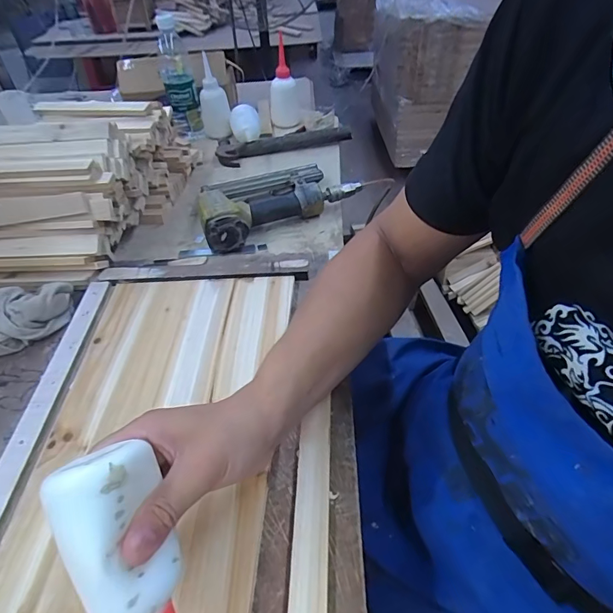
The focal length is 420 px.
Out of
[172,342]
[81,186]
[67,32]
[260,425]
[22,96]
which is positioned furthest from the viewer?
[67,32]

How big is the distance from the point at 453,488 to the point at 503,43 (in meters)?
0.355

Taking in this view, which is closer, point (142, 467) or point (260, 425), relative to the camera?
point (142, 467)

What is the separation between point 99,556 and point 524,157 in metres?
0.342

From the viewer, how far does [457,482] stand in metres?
0.389

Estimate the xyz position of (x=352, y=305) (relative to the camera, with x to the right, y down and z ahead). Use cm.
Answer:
(4.1, -0.1, 38.2)

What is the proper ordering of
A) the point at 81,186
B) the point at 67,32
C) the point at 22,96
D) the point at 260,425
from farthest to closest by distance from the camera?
1. the point at 67,32
2. the point at 22,96
3. the point at 81,186
4. the point at 260,425

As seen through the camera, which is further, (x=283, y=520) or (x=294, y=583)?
(x=283, y=520)

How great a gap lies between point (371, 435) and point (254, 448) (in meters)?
0.239

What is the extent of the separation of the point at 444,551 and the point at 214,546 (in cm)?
20.0

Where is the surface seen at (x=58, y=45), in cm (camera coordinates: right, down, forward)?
(-97.4, -102.6, 165.7)

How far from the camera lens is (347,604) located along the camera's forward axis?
302 millimetres

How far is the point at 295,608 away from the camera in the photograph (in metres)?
0.295

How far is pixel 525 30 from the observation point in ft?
0.834

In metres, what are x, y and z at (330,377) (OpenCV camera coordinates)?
(0.021, 0.062, 0.367)

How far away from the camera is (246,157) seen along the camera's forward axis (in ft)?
2.770

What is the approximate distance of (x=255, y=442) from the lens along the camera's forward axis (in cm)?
29.7

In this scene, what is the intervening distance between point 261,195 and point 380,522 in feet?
1.665

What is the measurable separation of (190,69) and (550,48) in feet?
2.658

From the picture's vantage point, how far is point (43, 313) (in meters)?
0.508

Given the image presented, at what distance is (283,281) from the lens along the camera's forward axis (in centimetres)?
55.3

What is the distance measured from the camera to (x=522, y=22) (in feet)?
0.839
